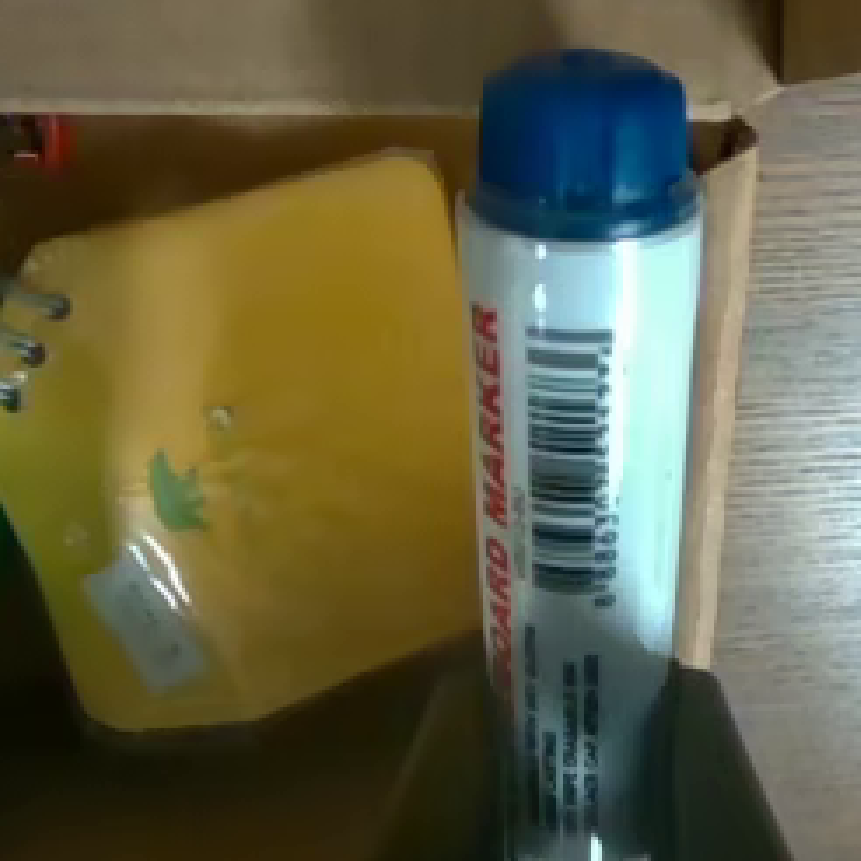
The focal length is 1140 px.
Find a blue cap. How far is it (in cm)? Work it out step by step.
Pixel: (582, 120)
Edges: (481, 145), (687, 145)
Span in the image = 687 - 481 = 206 px
Actual span ≈ 1.4 cm
Depth = focal length * actual span / span in the image = 1140 * 1.4 / 206 = 7.7 cm
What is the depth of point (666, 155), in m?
0.075
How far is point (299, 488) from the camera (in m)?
0.174
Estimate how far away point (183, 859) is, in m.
0.174
